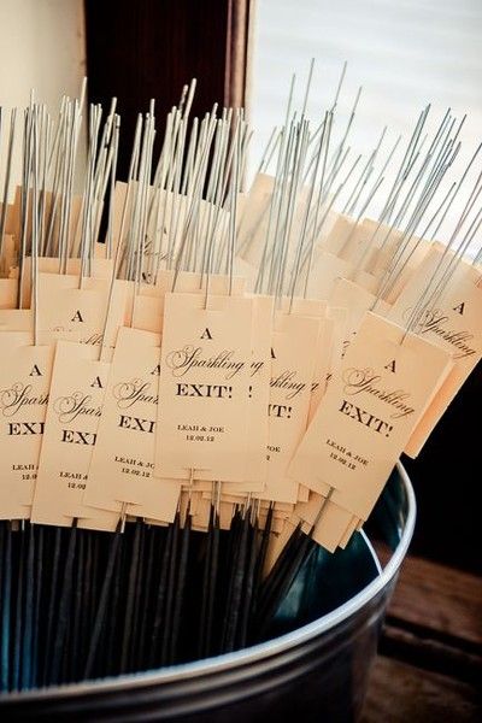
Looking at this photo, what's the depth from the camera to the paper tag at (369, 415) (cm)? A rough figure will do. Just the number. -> 64
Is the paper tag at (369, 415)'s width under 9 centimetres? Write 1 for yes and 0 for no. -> 1
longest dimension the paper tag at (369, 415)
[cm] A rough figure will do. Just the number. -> 9
